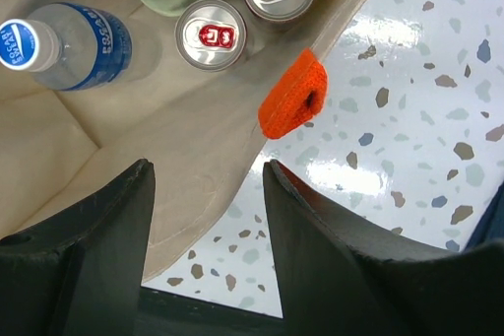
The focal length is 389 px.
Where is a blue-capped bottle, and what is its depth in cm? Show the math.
Location: (66, 47)
Edge pixels: (63, 2), (63, 90)
Span in the image = 90 − 2 = 88 px
Physical span ≈ 6.0 cm
Distance from the camera = focal length × physical span / span in the image = 389 × 6.0 / 88 = 26.5 cm
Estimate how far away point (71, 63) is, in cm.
25.2
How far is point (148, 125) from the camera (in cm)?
40.9
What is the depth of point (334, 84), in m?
0.40
